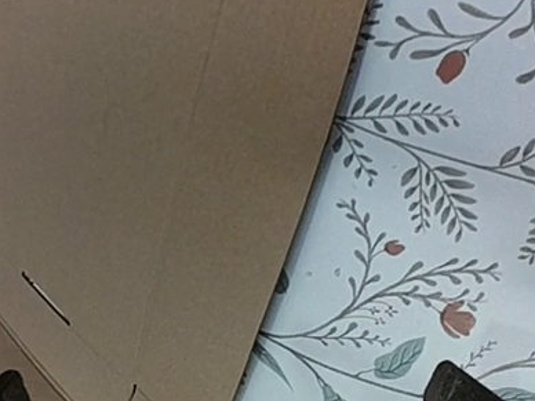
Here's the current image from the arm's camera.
1. Rotate the picture 90 degrees anticlockwise: which edge, bottom or top, is the slit seen at (40, 291) now closer to? Return JSON.
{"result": "bottom"}
2. After giving the photo a quarter turn to the left, is the gripper below or above the slit seen at (40, 291)? Return JSON.
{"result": "above"}
3. Assuming grippers parked at each side edge of the image and the closer one picks things up, will the right gripper pick up the cardboard seen at (126, 22)? Return JSON.
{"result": "no"}
